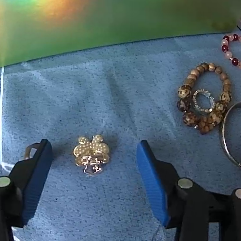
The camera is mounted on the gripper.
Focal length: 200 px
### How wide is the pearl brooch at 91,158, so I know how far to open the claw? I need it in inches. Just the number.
0.8

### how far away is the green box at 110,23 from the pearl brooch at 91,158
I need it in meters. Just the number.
0.105

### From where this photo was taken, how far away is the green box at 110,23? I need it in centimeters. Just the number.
15.7

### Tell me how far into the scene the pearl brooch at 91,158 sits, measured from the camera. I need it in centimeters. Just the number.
11.6

